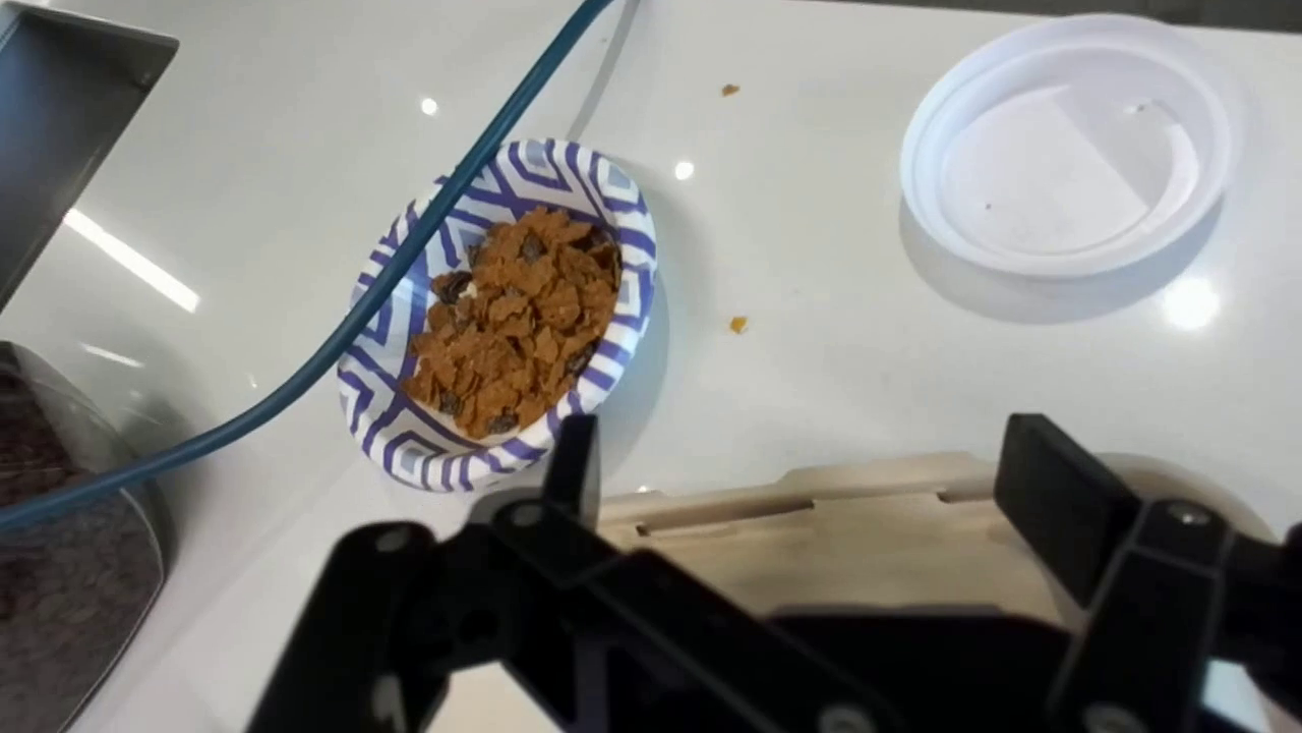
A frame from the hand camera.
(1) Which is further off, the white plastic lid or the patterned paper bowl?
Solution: the patterned paper bowl
